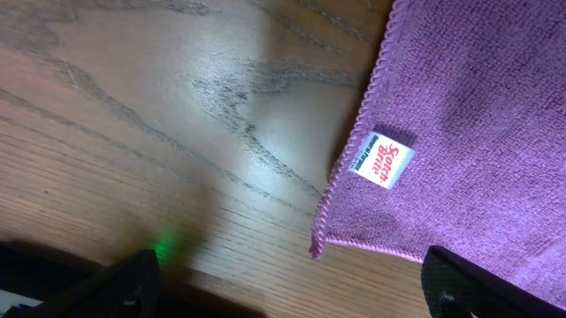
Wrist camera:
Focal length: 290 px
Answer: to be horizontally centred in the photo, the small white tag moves left.
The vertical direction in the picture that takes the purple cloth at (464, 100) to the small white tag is down.
